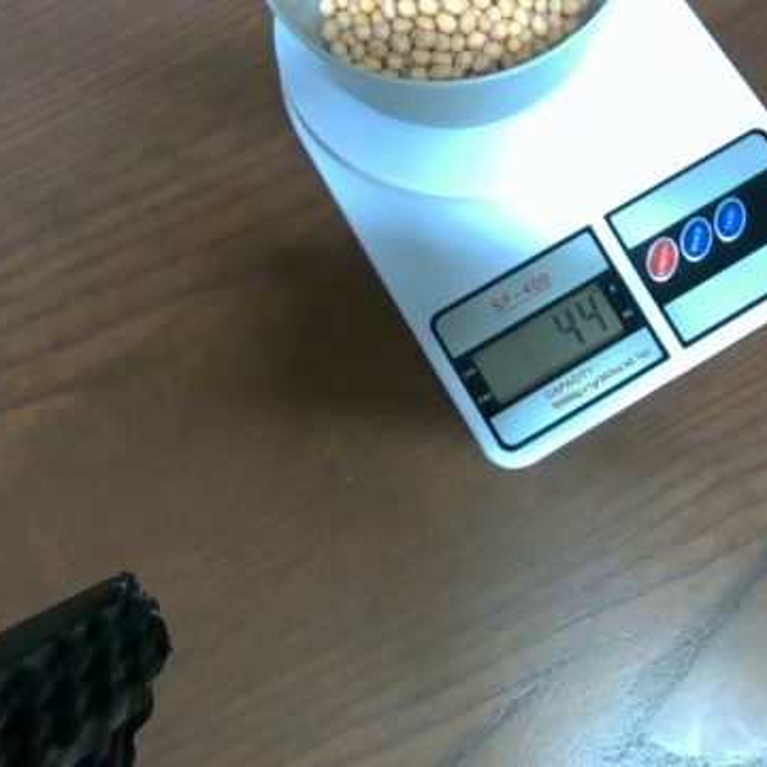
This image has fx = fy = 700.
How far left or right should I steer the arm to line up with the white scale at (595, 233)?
Approximately 1.5 inches to the right.
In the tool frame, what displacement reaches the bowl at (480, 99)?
Move the gripper 0.1 inches to the left, 2.3 inches up and 5.9 inches forward.
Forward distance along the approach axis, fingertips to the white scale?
It's 6.9 inches.
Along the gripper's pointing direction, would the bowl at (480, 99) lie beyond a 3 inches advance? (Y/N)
Y
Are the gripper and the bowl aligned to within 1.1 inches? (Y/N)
N
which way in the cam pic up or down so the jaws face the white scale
Up in the wrist-cam view.
